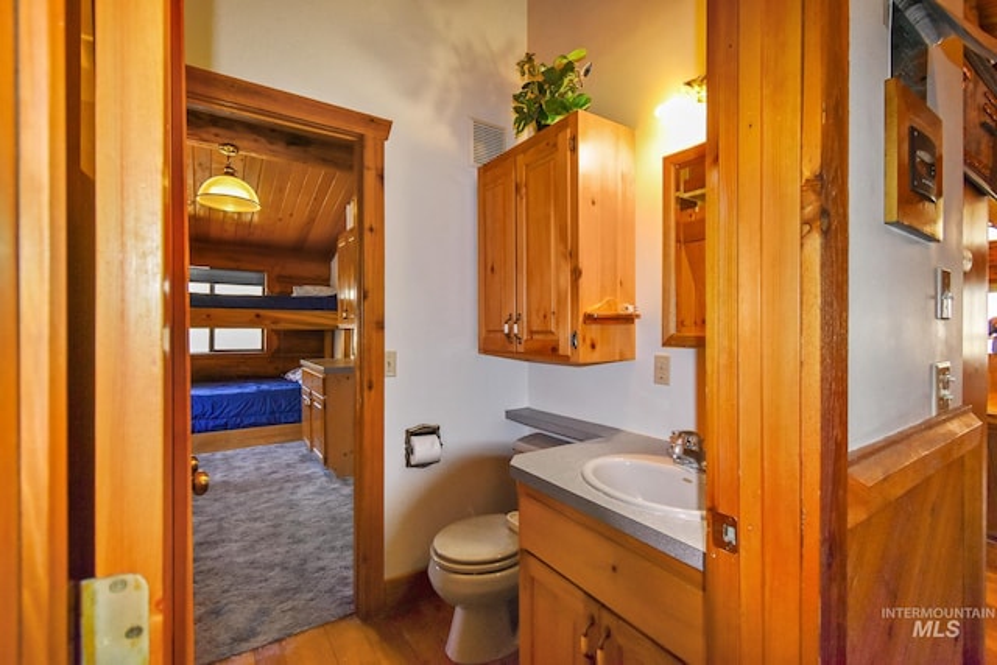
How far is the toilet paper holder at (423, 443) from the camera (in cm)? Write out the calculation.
Edge pixels: (423, 424), (423, 468)
Actual span ≈ 20.5 cm
Span in pixels = 468 - 424 = 44 px
Focal length ≈ 440 px
Distance from the camera = focal length × actual span / span in pixels = 440 × 20.5 / 44 = 205.0 cm
